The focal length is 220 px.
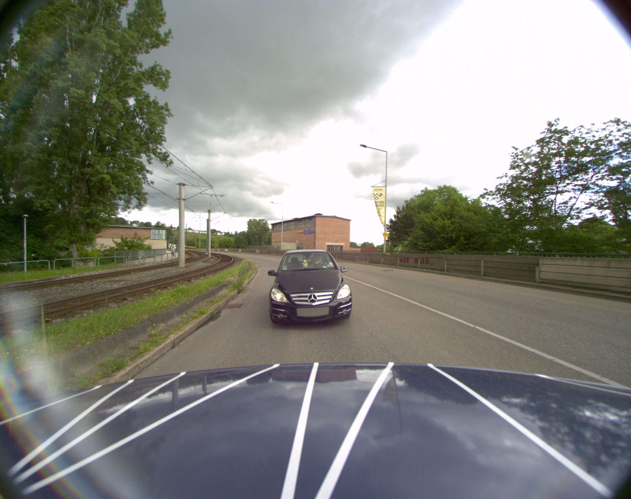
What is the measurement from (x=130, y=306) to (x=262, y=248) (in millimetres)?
49081

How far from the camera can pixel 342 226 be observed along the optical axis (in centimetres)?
5408

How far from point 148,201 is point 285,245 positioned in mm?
28747

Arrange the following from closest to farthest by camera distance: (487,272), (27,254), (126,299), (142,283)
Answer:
(126,299) → (487,272) → (142,283) → (27,254)

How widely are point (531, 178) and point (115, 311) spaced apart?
71.4 ft

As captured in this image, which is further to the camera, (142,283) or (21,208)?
(21,208)

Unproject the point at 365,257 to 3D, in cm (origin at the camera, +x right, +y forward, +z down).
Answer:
(449, 2059, 48)

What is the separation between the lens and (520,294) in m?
7.21

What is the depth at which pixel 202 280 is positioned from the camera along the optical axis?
11248 millimetres

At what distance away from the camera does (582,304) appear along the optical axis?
5.93 metres

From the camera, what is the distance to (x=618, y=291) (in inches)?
232

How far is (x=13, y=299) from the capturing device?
7.28m

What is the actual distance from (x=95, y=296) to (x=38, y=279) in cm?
626

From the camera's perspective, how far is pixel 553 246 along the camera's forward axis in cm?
1239

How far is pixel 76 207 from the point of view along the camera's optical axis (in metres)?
17.2

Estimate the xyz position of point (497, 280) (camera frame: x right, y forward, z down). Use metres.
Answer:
(7.46, 9.14, 1.18)

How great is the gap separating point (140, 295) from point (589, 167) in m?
20.8

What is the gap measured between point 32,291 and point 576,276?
61.7 feet

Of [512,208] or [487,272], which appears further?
[512,208]

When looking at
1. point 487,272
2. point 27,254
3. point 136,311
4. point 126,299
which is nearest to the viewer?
point 136,311

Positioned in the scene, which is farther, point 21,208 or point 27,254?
point 21,208

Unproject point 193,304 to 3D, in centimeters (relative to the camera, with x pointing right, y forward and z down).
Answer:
(-320, 574, 135)

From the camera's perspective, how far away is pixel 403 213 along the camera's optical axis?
28.6 metres
